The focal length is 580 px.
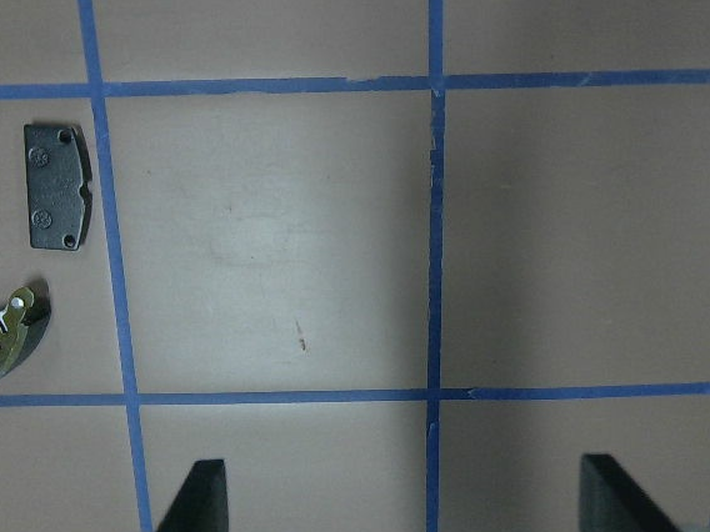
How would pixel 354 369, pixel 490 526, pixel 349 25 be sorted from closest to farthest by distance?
pixel 349 25
pixel 354 369
pixel 490 526

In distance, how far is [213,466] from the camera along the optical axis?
0.142 meters

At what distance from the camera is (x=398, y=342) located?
0.454 meters

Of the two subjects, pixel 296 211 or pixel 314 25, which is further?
pixel 296 211

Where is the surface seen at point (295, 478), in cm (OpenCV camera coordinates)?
(-4.9, 17.7, 48.4)

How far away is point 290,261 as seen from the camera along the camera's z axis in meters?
0.438

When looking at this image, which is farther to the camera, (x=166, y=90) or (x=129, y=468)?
(x=129, y=468)

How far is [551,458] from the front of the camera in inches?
18.86

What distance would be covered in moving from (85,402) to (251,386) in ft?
0.445

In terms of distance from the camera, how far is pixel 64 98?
1.342ft

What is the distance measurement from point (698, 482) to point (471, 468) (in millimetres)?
190

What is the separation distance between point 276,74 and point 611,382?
0.350 metres

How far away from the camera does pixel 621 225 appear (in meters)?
0.431

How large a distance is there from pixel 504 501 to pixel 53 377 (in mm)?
383

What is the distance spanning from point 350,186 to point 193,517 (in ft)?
1.070

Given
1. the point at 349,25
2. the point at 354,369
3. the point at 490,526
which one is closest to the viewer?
the point at 349,25

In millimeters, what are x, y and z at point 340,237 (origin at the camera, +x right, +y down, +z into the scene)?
(-11, -21, 434)

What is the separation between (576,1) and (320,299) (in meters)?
0.277

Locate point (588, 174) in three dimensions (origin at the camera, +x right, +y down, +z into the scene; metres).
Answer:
(0.170, -0.067, 0.421)

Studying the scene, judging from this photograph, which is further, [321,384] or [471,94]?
[321,384]

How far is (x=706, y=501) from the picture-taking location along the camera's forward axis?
0.489 meters

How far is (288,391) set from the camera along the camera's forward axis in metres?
0.465

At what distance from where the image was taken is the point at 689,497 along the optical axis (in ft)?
1.600
